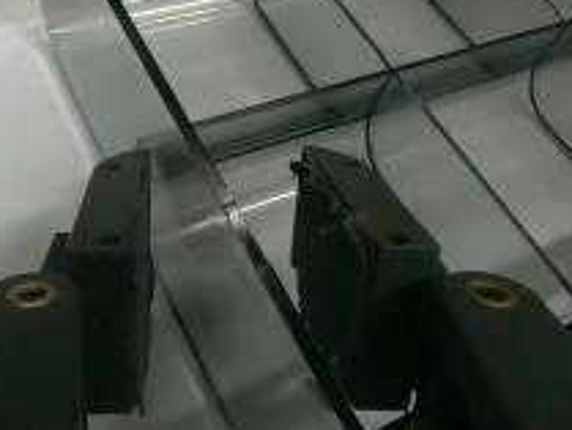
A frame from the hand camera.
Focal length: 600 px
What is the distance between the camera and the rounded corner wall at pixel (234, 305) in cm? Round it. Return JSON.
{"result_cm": 9}
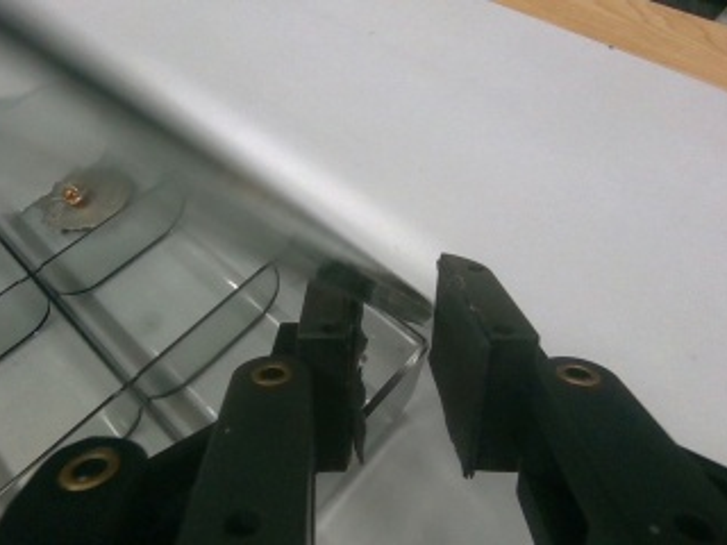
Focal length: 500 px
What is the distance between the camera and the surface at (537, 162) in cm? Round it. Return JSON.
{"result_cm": 22}
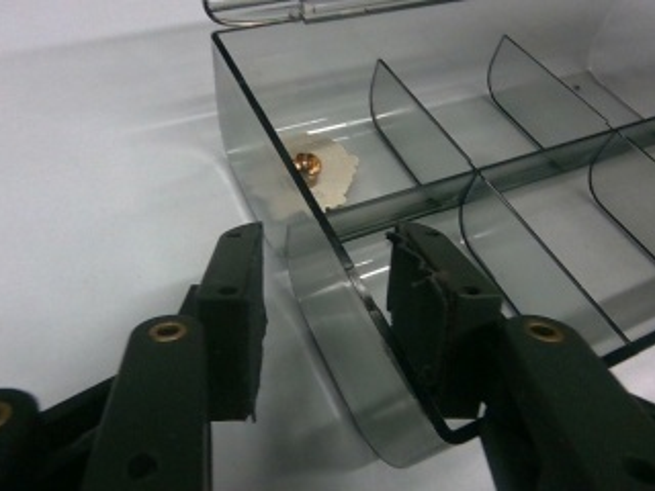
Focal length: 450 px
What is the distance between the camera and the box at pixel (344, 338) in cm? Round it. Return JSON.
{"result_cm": 10}
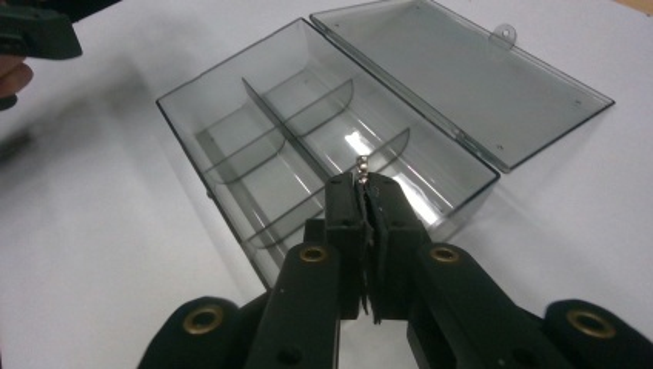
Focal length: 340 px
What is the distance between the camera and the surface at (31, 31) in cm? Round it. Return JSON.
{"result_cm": 17}
